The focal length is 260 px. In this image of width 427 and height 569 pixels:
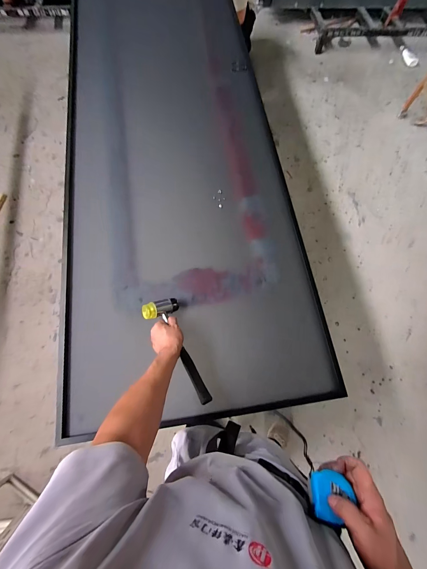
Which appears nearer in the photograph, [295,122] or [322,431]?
[322,431]

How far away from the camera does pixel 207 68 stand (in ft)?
3.511

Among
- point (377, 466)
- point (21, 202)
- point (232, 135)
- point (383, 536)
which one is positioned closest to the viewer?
point (383, 536)

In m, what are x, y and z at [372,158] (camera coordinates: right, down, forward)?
(1.260, -1.002, 2.055)

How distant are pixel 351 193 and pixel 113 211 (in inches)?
68.81

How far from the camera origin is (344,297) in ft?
5.359

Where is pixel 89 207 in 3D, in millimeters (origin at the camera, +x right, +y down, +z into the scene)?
(-408, -253, 856)

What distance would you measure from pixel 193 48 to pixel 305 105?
4.964 feet

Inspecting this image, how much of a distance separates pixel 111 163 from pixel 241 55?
2.487ft

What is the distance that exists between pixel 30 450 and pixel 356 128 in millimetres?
3165

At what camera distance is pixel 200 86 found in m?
1.054

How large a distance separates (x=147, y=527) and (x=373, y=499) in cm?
32.6

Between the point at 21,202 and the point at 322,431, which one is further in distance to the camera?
the point at 21,202

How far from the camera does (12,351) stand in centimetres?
147.8

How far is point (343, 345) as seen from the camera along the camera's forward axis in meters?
1.523

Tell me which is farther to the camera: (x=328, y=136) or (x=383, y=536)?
(x=328, y=136)

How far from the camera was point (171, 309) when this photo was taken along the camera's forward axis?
73.6 centimetres

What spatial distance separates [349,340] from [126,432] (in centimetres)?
147.0

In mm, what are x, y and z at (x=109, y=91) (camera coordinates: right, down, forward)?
(-426, -793, 1064)

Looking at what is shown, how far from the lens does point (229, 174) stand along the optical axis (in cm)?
90.5

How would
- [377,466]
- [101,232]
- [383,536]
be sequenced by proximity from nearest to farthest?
[383,536]
[101,232]
[377,466]

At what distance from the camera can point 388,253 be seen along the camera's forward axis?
1759 mm

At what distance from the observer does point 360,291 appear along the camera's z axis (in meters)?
1.637
